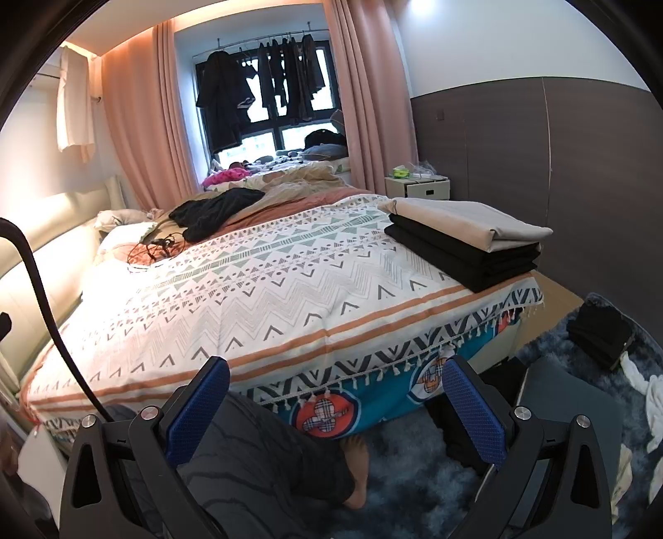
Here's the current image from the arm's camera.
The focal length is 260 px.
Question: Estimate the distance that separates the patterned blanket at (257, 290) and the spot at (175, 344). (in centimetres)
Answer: Roughly 24.4 centimetres

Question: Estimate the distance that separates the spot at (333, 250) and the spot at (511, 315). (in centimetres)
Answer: Roughly 55.6 centimetres

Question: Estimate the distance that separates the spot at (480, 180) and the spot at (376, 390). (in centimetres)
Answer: Roughly 160.3 centimetres

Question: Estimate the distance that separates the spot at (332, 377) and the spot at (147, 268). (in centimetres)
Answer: Roughly 105.6 centimetres

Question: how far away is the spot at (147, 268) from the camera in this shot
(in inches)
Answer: Roughly 38.7 inches

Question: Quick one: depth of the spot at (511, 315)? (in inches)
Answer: Roughly 22.8 inches

